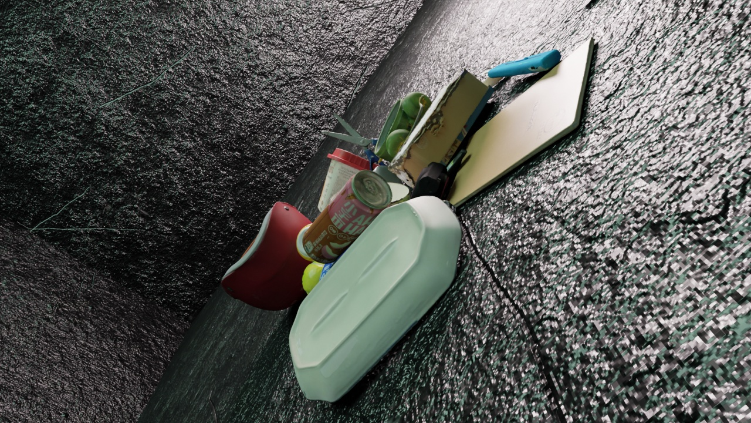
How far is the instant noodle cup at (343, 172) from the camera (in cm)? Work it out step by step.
Endpoints: (317, 207), (369, 162)
True span ≈ 13.2 cm
Apparent span = √((369 - 317)² + (207 - 162)²) = 69 px
Focal length ≈ 540 px
Distance = focal length × true span / apparent span = 540 × 13.2 / 69 = 103.3 cm
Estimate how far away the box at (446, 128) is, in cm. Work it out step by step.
Endpoints: (479, 80), (405, 183)
True span ≈ 17.8 cm
Apparent span = √((479 - 405)² + (183 - 80)²) = 127 px
Distance = focal length × true span / apparent span = 540 × 17.8 / 127 = 75.7 cm
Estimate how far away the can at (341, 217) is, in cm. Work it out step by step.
Endpoints: (383, 178), (308, 255)
True span ≈ 13.7 cm
Apparent span = √((383 - 308)² + (255 - 178)²) = 107 px
Distance = focal length × true span / apparent span = 540 × 13.7 / 107 = 69.1 cm
